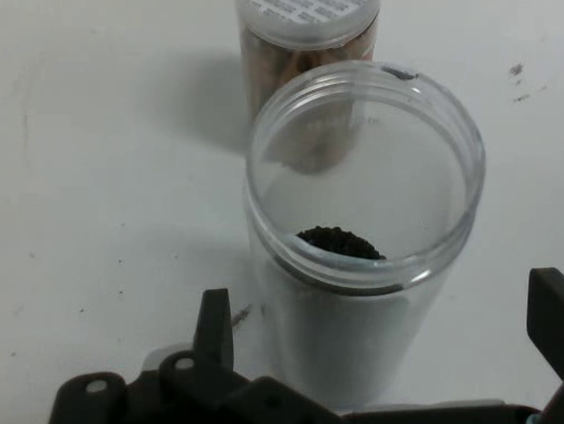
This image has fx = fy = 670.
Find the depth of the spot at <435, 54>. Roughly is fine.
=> It's about 41 cm away.
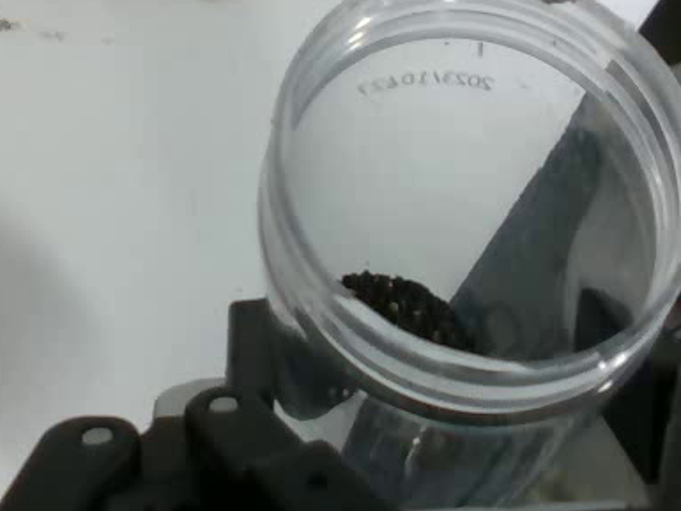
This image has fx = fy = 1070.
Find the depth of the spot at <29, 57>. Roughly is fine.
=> It's about 39 cm away.
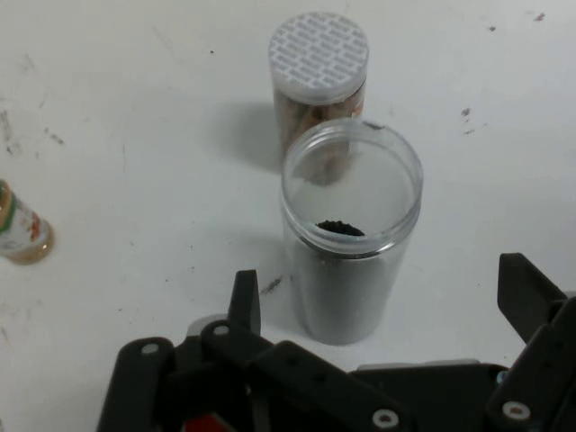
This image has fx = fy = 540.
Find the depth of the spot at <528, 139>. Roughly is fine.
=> It's about 44 cm away.
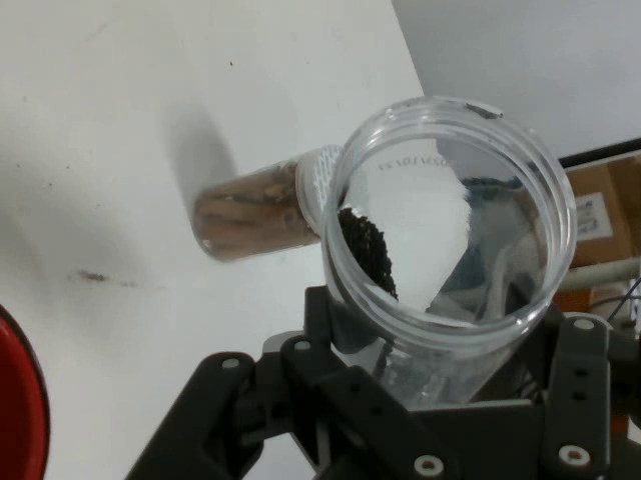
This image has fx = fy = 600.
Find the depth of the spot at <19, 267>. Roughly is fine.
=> It's about 35 cm away.
